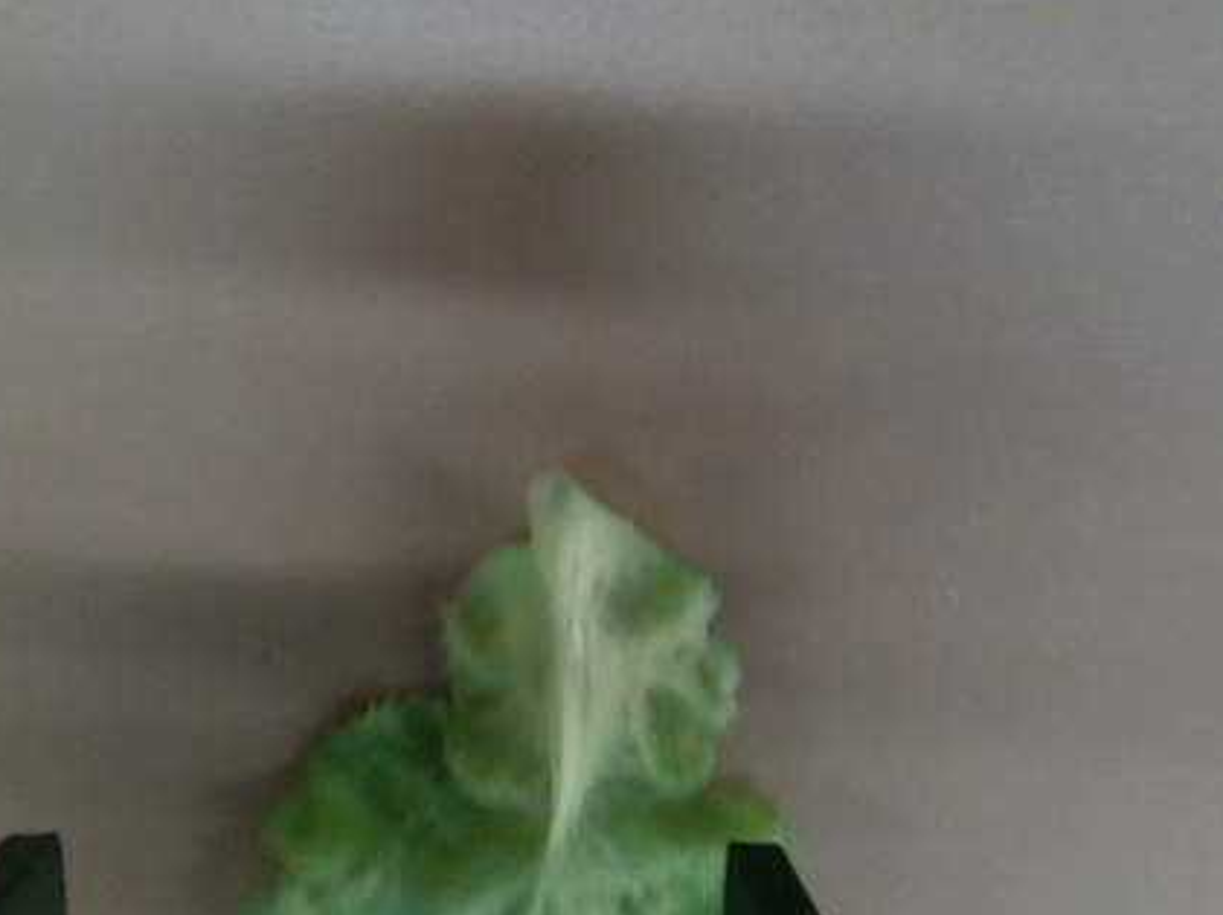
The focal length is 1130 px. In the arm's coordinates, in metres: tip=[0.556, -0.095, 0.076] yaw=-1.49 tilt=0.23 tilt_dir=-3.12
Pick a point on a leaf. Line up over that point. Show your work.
Leaf: pixel (492, 907)
Going straight down, the gripper lands at: (427, 615)
Error right in the image ≈ 0.013 m
Error up in the image ≈ -0.062 m
Image right, in the arm's axes = (cos(yaw), sin(yaw)) = (cos(-1.49), sin(-1.49)) = (0.081, -0.997)
Image up, in the arm's axes = (-sin(yaw), cos(yaw)) = (0.997, 0.081)
Move = error right * image right + error up * image up = 0.013 * (0.081, -0.997) + (-0.062) * (0.997, 0.081) = (-0.061, -0.018) m
Goal = tip + move = (0.556, -0.095) + (-0.061, -0.018) = (0.495, -0.113) m
Distance to move = sqrt((-0.061)^2 + (-0.018)^2) = 0.064 m
Lined up before the move (within 0.02 m)? 0.064 >= 0.02, so no
